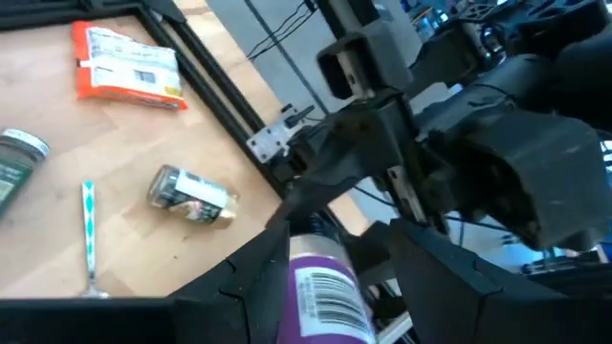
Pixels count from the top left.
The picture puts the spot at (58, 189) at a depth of 35.0 cm.
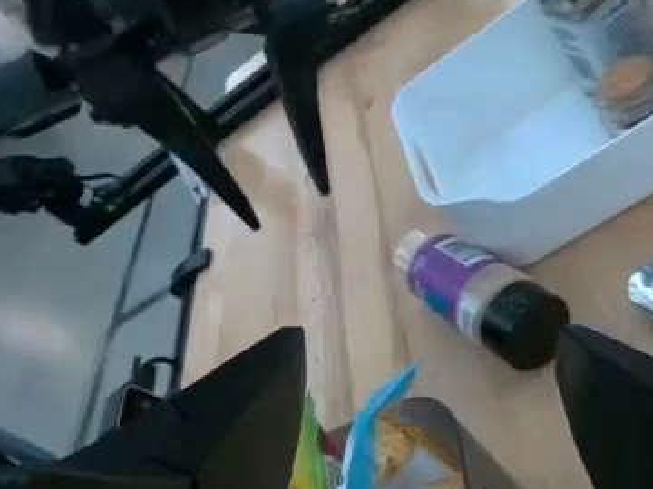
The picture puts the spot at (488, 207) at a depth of 31.1 cm.
